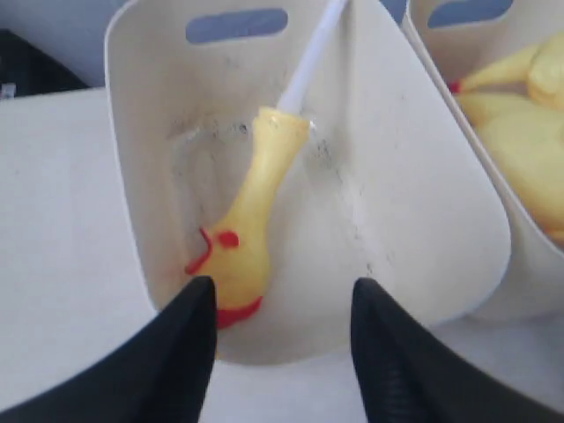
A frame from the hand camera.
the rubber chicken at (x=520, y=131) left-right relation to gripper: right
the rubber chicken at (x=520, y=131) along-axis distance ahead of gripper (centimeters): 17
